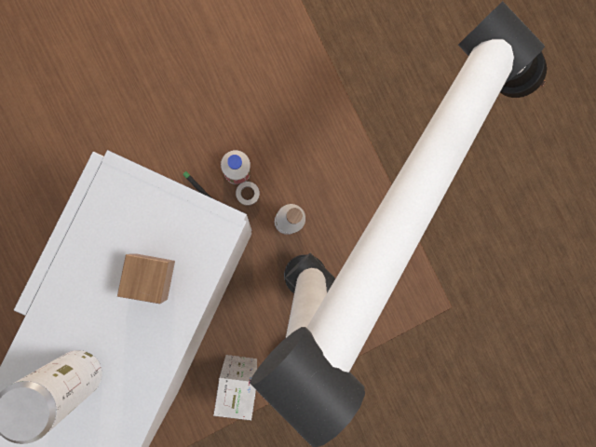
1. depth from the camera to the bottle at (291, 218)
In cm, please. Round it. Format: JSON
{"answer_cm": 92}
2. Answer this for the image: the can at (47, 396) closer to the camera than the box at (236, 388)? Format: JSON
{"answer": true}
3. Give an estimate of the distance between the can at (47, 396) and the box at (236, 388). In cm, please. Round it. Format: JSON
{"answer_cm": 55}
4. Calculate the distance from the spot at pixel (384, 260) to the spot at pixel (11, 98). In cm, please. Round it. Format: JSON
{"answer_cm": 102}
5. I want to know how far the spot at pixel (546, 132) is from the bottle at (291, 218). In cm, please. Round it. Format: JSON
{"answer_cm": 162}
